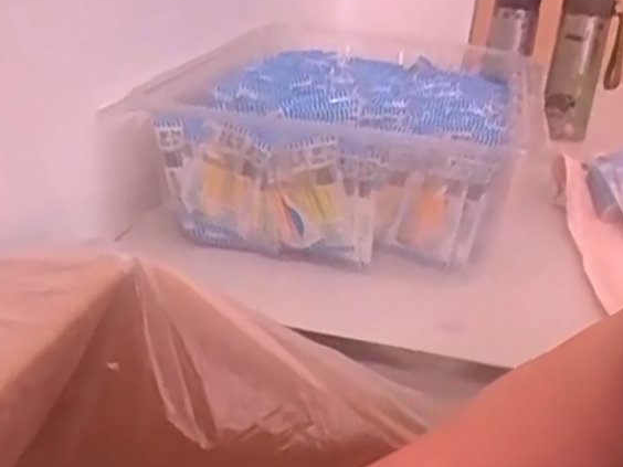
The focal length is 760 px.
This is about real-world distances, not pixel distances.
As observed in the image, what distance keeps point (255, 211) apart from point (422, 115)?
21.9cm

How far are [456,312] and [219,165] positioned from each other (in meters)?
0.368

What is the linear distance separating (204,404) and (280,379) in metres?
0.043

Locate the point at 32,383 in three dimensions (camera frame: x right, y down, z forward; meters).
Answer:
(-0.121, 0.065, 0.331)

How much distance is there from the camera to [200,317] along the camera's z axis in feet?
1.370

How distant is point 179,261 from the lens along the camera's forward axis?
72.9 centimetres

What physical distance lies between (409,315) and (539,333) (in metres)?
0.162

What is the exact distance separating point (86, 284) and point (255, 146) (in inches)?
10.65

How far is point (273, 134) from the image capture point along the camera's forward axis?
612mm

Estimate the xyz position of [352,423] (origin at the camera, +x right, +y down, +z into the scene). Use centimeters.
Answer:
(2.3, 10.6, 42.0)

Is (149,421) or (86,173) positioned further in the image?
(86,173)

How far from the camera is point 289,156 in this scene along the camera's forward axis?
0.617m

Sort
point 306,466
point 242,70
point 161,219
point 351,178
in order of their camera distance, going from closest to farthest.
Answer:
point 306,466, point 351,178, point 161,219, point 242,70

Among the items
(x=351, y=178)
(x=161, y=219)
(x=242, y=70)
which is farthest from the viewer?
(x=242, y=70)

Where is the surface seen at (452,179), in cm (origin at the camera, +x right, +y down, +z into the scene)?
(12.7, -4.9, 68.0)

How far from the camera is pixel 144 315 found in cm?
42.5

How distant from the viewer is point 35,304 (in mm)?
368

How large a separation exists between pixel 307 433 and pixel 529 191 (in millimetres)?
534

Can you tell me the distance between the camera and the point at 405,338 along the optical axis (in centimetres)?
86.0

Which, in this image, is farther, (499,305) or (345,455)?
(499,305)

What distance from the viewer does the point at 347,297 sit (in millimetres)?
827

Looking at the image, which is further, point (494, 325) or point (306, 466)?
point (494, 325)

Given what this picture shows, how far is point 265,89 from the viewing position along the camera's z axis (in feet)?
2.512
